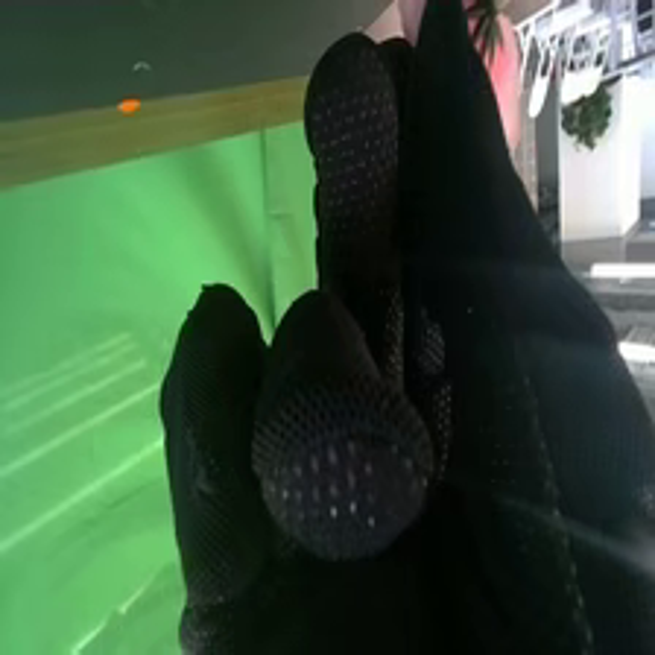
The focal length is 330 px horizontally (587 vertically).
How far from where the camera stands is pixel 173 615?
3.904ft
